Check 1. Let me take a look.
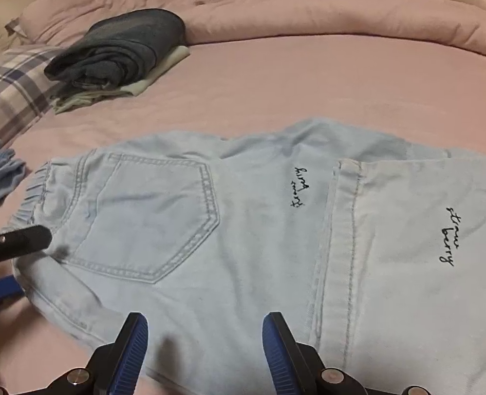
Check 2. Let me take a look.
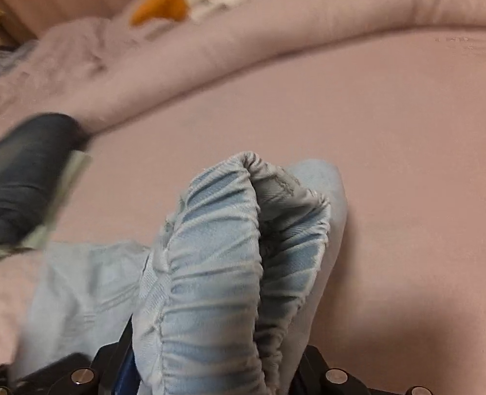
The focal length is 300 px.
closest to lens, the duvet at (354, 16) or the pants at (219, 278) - the pants
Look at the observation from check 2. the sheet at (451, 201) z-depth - 15.2 centimetres
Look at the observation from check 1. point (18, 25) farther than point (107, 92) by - 19.2 centimetres
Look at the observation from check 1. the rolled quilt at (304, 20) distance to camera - 47.8 centimetres
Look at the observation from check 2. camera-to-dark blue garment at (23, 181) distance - 33.7 centimetres
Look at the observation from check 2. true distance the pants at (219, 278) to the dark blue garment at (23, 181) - 40.2 centimetres
